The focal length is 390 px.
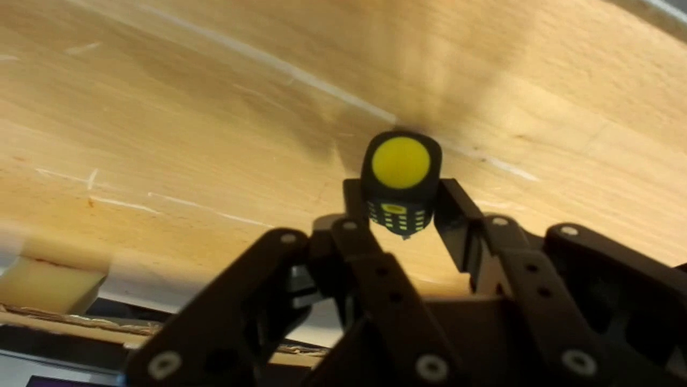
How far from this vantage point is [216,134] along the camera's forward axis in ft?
0.61

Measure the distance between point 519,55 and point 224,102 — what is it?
116 mm

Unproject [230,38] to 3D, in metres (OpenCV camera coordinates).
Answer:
(-0.041, -0.056, 0.142)

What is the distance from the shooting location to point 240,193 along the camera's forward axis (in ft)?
0.73

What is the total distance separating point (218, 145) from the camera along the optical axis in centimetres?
19.0

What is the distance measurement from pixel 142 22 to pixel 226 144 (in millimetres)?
63

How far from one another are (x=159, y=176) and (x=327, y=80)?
122 millimetres

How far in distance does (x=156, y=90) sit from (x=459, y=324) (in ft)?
0.49

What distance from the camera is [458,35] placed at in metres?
0.13

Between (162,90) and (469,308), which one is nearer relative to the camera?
(469,308)

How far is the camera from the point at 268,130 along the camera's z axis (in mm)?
178

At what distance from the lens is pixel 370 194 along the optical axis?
0.508 ft

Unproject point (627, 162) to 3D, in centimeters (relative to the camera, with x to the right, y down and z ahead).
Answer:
(12.0, -1.4, 16.7)

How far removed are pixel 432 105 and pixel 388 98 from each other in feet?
0.06

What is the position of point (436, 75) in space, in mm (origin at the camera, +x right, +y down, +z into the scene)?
(34, -44, 144)

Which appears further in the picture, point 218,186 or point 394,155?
point 218,186

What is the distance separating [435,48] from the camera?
0.443ft

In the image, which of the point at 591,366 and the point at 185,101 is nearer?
the point at 591,366

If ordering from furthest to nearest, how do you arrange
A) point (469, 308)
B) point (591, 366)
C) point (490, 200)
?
point (490, 200)
point (469, 308)
point (591, 366)

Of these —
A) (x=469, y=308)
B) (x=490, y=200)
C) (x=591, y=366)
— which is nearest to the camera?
(x=591, y=366)

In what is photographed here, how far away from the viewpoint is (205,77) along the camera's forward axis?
158mm

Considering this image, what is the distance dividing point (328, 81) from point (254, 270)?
0.271 feet

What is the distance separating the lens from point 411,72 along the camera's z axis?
14.4cm
